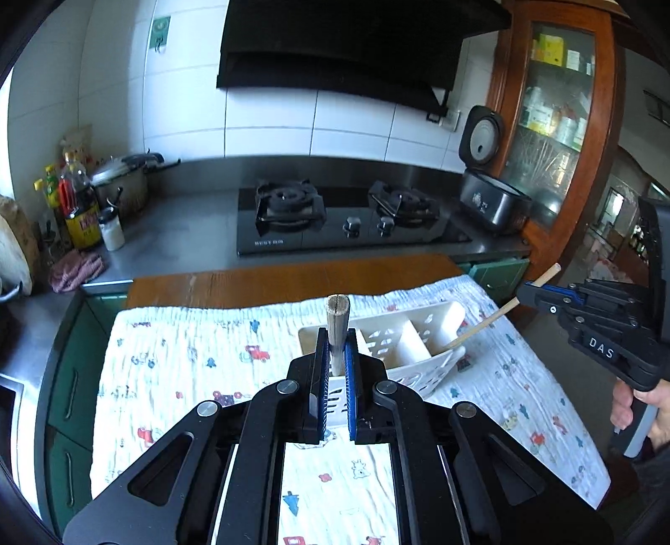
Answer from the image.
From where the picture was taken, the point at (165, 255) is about 20.7 in away.
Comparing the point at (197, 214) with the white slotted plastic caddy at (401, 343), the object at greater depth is the point at (197, 214).
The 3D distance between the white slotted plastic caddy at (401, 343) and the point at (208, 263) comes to 17.6 in.
